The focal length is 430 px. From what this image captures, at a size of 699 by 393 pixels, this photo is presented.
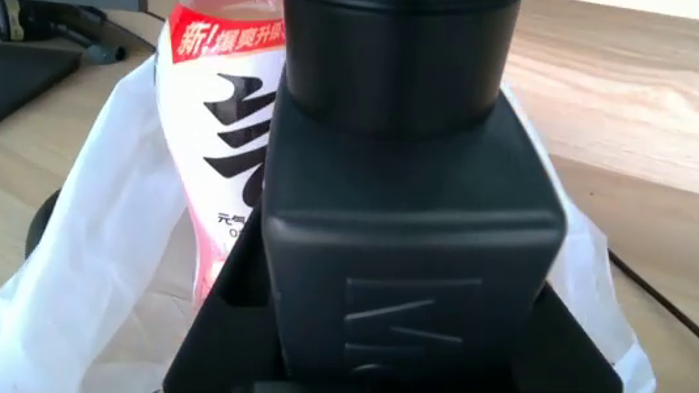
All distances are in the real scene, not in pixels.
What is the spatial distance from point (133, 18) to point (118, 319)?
0.447m

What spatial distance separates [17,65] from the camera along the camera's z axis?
0.442 metres

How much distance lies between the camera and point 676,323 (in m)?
0.276

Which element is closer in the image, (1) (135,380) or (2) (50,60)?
(1) (135,380)

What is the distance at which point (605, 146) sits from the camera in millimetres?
403

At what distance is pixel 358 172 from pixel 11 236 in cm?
31.8

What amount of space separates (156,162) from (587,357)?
0.200m

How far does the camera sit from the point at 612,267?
0.310m

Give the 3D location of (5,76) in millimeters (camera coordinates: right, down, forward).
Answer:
(-352, -123, 424)

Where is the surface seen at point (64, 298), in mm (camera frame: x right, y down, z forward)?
(-114, 41, 166)

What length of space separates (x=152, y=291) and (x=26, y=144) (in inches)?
9.46

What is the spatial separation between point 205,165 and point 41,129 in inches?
13.49

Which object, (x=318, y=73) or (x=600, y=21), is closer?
(x=318, y=73)

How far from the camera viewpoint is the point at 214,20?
0.381 ft

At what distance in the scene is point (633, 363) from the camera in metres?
0.162

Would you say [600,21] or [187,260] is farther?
[600,21]

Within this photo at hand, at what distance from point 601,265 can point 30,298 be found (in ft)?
0.786

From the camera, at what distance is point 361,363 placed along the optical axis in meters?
0.067

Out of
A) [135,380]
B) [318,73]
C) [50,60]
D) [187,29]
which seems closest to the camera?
[318,73]

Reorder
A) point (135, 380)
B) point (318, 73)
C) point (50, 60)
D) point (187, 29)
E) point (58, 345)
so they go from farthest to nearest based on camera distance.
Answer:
point (50, 60)
point (135, 380)
point (58, 345)
point (187, 29)
point (318, 73)

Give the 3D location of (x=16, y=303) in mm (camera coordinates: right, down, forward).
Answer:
(-121, 39, 150)

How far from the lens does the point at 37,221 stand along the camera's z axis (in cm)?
26.4

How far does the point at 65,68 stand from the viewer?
0.452m
